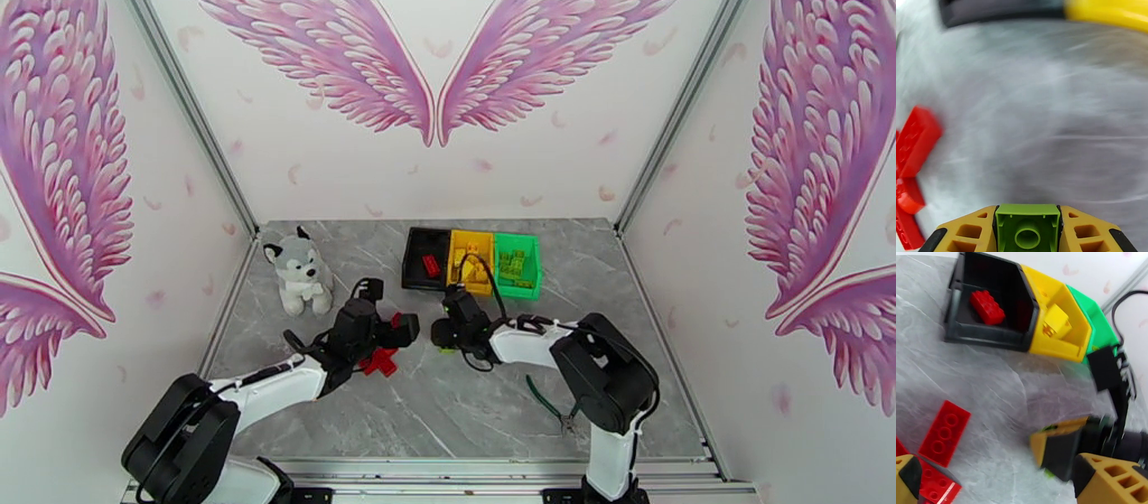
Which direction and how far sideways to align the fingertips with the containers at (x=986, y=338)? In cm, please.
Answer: Left: 1.7 cm.
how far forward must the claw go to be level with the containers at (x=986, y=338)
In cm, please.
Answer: About 16.7 cm.
